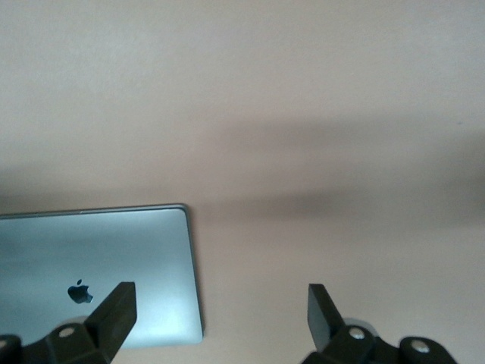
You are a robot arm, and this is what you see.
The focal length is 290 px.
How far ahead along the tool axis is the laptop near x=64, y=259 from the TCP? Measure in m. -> 0.194 metres or so.
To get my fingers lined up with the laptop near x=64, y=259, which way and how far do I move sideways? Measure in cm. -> About 21.1 centimetres left, I think.
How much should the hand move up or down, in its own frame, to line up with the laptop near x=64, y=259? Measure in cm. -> You'd move 5.8 centimetres down.
